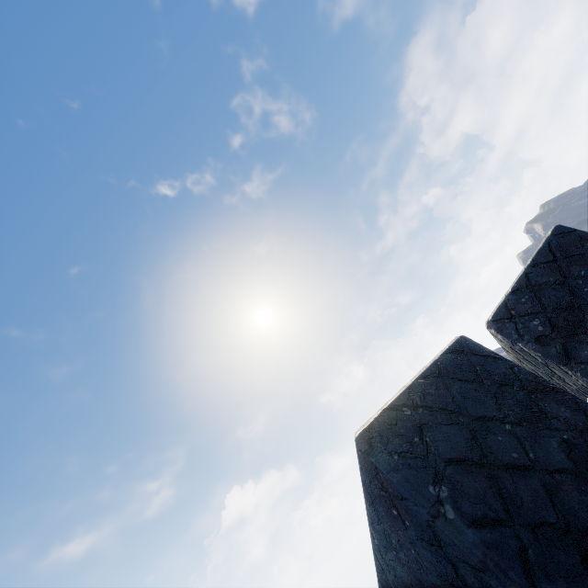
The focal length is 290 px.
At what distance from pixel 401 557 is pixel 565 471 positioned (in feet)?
3.06

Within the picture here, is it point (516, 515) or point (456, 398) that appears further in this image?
point (456, 398)

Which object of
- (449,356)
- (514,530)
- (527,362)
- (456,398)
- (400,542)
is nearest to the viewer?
(514,530)

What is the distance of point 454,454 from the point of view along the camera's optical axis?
1480mm

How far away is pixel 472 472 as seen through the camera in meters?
1.41

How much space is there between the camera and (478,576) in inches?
46.5

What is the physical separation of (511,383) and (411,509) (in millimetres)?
1104

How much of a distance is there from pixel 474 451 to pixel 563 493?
0.38 metres

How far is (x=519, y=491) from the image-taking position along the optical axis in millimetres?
1355

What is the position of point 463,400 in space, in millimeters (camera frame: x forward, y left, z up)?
(1764, -1017, -637)

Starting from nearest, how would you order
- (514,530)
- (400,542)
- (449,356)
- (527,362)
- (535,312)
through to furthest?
(514,530) → (400,542) → (449,356) → (535,312) → (527,362)

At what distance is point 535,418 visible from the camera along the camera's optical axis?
1695 millimetres

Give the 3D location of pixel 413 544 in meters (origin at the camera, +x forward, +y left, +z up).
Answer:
(1.42, -0.58, -1.21)

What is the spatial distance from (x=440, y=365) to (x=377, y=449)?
0.83 metres

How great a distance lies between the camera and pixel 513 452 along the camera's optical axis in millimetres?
1513

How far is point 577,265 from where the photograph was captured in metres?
2.91

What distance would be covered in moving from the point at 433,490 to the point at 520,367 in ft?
4.01

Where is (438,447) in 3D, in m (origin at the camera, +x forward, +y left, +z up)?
(1.50, -0.74, -0.79)

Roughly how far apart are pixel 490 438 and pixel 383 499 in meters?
0.65

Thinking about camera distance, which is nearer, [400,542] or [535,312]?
[400,542]

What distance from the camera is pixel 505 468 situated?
1.44 meters

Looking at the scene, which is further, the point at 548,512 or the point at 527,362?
the point at 527,362

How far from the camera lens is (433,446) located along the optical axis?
4.93 feet
